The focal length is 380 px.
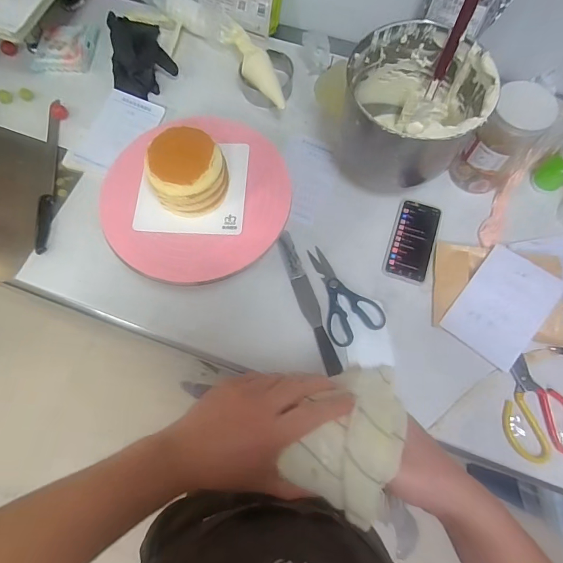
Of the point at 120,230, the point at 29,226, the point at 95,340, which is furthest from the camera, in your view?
the point at 95,340

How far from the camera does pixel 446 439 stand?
0.591m

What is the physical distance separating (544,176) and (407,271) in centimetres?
32.3

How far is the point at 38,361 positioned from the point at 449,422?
1575 millimetres

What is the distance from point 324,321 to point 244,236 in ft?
0.677

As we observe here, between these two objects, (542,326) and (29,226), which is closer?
(542,326)

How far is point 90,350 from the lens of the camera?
1.550m

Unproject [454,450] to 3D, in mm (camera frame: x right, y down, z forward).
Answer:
(270, 264, 588)

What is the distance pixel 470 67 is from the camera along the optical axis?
61.3cm

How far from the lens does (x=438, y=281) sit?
0.671m

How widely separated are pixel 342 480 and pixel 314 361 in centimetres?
38.6

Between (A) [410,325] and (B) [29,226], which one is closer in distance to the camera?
(A) [410,325]

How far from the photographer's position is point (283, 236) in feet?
2.323

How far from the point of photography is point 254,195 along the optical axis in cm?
57.7

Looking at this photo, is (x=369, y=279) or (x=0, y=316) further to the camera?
(x=0, y=316)

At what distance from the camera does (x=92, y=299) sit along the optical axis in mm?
680

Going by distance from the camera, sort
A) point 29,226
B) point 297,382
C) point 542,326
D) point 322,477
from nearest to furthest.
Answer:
point 322,477
point 297,382
point 542,326
point 29,226

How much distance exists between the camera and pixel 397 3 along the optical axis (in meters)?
0.787

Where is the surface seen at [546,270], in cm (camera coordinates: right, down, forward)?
(47.0, -2.0, 66.7)

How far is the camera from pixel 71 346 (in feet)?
5.116

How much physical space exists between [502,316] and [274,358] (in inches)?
15.78

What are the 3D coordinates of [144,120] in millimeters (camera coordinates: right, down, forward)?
(-289, -339, 793)

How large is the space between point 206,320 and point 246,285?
96mm
